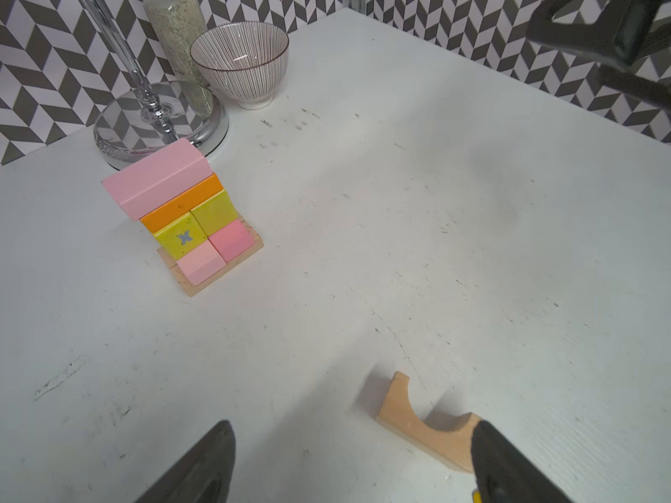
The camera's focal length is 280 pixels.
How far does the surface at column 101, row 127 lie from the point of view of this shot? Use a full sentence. Looking through the camera, the surface at column 101, row 127 is about 0.359 m away.
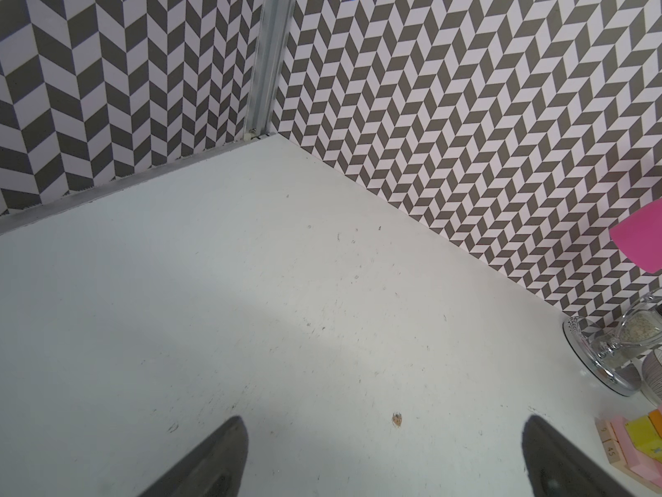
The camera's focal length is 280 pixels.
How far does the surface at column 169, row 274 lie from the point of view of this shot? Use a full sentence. Looking through the camera, the surface at column 169, row 274 is about 0.267 m away.
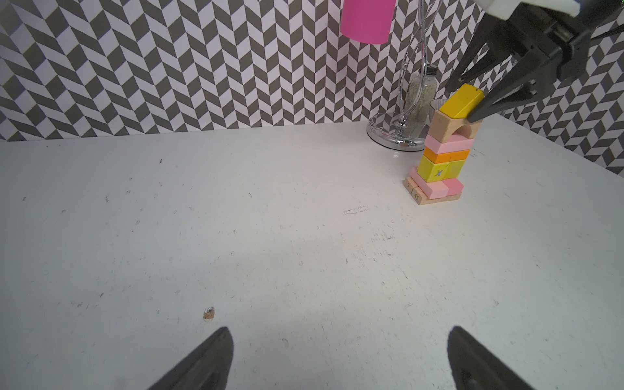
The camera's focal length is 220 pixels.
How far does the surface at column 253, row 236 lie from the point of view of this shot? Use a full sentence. Looking through the camera, the surface at column 253, row 236 is about 0.270 m away.
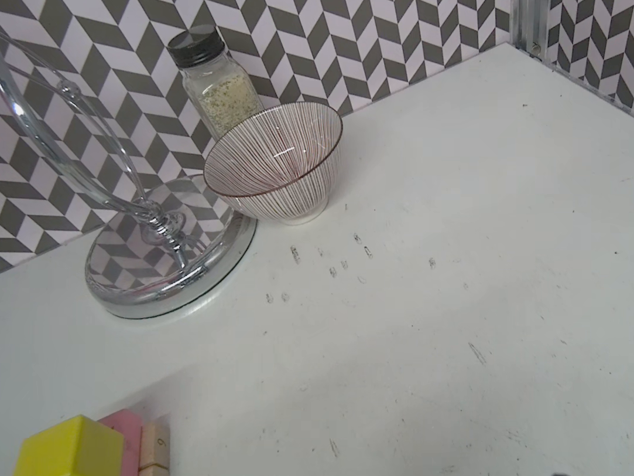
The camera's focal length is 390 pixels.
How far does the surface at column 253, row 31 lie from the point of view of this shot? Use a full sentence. Looking through the camera, the surface at column 253, row 31 is about 0.431 m away.
